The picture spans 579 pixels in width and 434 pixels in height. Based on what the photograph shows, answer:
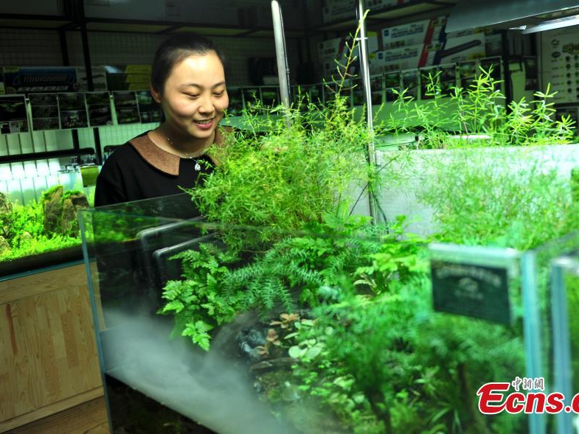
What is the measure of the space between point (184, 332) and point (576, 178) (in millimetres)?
836

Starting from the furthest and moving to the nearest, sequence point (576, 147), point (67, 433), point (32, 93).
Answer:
point (32, 93) → point (67, 433) → point (576, 147)

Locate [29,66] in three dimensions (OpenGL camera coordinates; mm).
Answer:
(-1628, 943, -3732)

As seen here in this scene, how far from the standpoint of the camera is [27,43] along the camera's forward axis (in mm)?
4055

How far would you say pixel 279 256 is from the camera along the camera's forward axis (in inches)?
41.9

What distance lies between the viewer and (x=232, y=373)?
3.74 ft

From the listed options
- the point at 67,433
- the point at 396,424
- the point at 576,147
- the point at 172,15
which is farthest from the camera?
the point at 172,15

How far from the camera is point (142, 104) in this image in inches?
156

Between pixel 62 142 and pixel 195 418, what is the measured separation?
2993mm

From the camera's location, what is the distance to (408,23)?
4.71 metres

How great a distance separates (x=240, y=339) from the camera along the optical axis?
3.77 ft

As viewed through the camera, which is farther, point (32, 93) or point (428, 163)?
point (32, 93)

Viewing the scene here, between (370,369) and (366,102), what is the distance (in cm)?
114

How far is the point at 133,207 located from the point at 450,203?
0.77 metres

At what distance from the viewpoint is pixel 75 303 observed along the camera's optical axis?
290cm

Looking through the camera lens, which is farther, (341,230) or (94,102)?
(94,102)

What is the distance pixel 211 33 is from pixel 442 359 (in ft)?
14.4

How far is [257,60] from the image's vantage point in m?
4.90

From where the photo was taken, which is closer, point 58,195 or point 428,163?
point 428,163

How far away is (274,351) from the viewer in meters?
1.05

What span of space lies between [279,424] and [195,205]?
74 centimetres

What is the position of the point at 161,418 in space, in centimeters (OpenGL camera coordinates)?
(-28, -44, -129)

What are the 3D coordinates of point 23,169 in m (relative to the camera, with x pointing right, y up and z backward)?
(-1.48, 0.26, -3.30)
